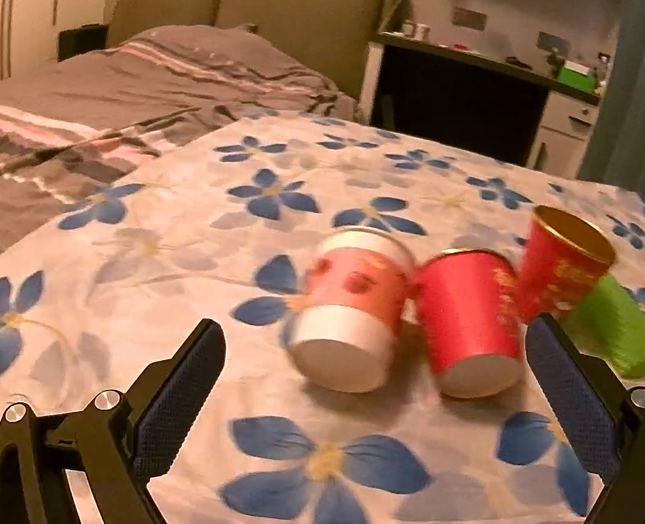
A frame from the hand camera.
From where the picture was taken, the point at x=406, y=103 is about 1592 millimetres away.
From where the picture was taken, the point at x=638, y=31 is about 729 millimetres away.
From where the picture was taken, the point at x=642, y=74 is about 735 millimetres away.
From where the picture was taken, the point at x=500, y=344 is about 187 millimetres away.
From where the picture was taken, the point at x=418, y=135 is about 1644 millimetres away.
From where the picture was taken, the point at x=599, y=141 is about 1024 millimetres away.
